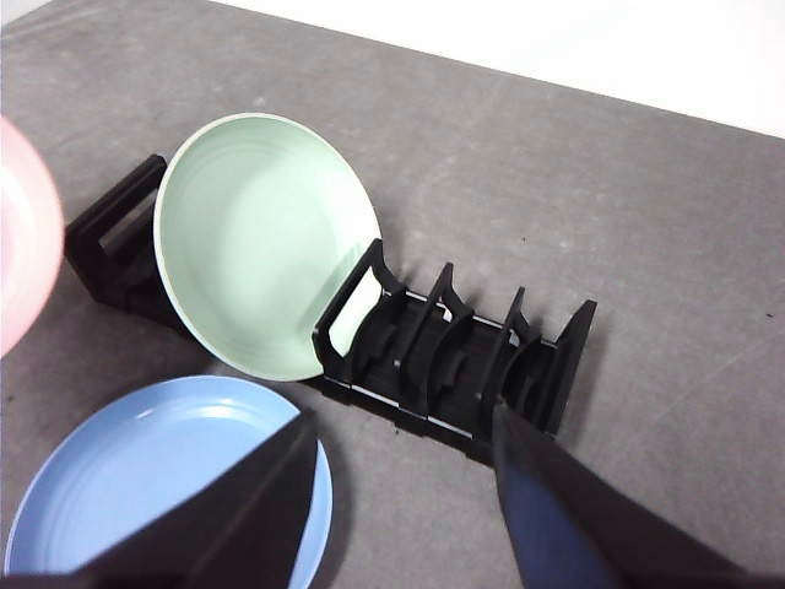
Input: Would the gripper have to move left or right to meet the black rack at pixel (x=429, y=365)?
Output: Looks like right.
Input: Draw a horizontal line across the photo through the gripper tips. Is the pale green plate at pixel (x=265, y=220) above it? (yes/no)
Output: Yes.
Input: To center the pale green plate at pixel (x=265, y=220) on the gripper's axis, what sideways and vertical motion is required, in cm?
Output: It's 10.7 cm to the left and 3.1 cm down.
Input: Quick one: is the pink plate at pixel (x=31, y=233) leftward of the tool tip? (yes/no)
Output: yes
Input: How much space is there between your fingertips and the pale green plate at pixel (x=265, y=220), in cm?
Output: 33.8 cm in a straight line.
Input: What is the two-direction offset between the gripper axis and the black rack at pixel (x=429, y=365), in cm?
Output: Aligning the claw with the black rack at pixel (x=429, y=365) in the end effector's frame takes 2.1 cm to the right and 13.3 cm down.
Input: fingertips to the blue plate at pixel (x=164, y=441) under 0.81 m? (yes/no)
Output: yes
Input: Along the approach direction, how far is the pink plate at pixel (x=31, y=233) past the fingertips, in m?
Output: Around 0.188 m to go.
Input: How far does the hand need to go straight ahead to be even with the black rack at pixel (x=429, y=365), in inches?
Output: About 10.6 in.
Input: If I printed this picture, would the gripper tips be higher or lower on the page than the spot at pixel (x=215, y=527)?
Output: The gripper tips are higher in the picture.
